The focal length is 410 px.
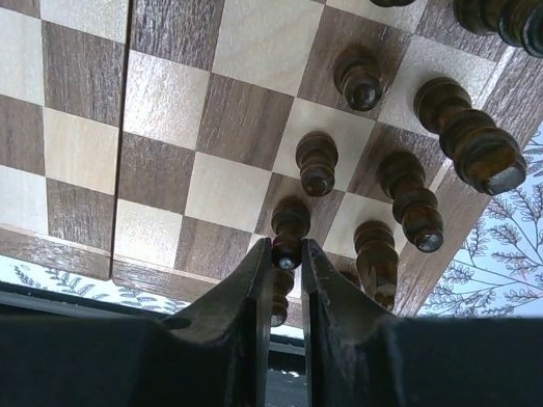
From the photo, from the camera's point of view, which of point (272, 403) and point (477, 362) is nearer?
point (477, 362)

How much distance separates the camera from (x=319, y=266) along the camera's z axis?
4.50 inches

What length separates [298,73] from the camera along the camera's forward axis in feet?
0.444

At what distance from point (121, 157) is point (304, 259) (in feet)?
0.272

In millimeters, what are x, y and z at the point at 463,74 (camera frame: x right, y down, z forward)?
(64, -43, 131)

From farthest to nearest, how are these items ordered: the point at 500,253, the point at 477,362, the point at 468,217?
the point at 500,253
the point at 468,217
the point at 477,362

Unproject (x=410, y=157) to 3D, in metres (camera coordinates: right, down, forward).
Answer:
(0.051, -0.017, 0.146)

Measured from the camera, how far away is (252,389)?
0.263ft

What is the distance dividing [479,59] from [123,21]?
11.6 cm

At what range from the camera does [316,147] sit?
0.140 metres

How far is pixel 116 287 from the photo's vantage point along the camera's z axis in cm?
23.4

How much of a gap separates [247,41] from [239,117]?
0.027 metres

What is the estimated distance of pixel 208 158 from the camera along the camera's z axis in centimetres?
15.5

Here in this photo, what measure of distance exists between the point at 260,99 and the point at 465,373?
0.403 feet

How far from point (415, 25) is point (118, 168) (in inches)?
4.68

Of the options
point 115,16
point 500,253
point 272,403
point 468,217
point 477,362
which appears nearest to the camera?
point 477,362

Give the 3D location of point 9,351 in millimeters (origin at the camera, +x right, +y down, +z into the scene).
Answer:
(-21, 12, 33)

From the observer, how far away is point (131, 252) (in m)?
0.184

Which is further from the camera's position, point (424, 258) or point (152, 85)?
point (424, 258)

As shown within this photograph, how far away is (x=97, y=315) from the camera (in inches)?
9.84

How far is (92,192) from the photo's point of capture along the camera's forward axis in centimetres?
16.8

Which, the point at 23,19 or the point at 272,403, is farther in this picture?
the point at 272,403

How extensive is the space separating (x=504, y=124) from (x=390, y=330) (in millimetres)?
134
